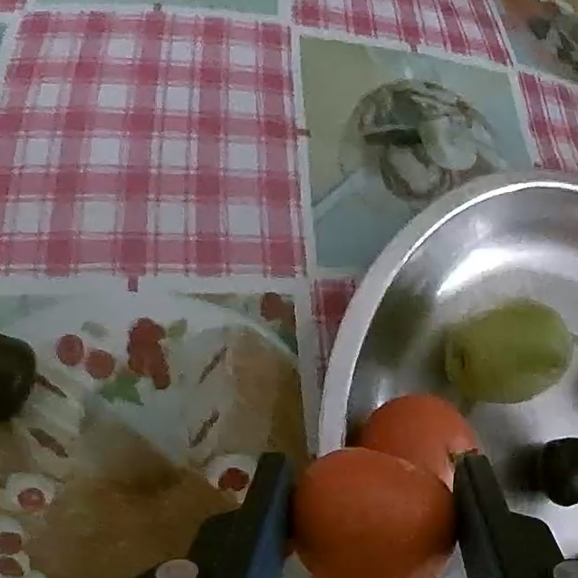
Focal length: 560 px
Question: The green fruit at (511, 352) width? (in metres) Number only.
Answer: 0.034

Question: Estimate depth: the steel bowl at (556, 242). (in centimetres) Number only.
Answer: 23.7

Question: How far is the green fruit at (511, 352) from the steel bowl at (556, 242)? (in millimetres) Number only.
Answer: 78

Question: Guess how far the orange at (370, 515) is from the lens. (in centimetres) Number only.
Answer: 10.1

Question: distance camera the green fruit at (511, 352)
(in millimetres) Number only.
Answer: 185

